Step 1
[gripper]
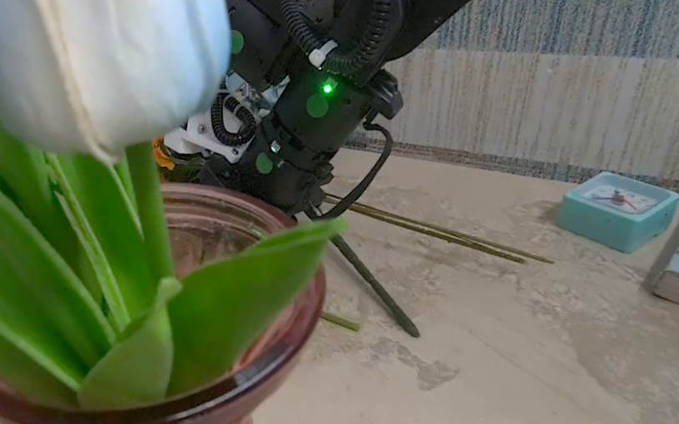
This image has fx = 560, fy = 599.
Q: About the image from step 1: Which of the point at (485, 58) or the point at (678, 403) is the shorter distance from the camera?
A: The point at (678, 403) is closest.
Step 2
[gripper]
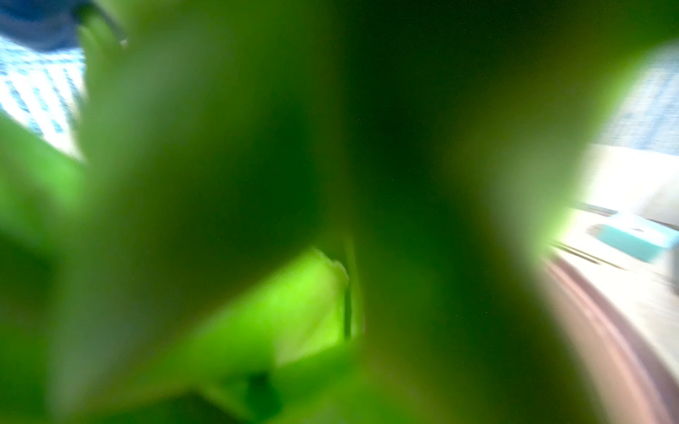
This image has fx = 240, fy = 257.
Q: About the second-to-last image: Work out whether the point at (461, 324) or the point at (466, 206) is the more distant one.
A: The point at (466, 206) sits farther back.
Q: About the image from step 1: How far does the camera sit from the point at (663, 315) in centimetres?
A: 49.6 cm.
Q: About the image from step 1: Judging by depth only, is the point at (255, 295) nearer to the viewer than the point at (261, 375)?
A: Yep.
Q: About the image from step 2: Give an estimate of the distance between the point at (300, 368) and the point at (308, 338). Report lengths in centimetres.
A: Around 0.7 cm, point to point.
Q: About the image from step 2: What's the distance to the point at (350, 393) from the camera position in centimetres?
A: Roughly 6.8 cm from the viewpoint.
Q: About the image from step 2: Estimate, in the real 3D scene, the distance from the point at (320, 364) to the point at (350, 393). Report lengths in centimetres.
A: 2.1 cm or so.
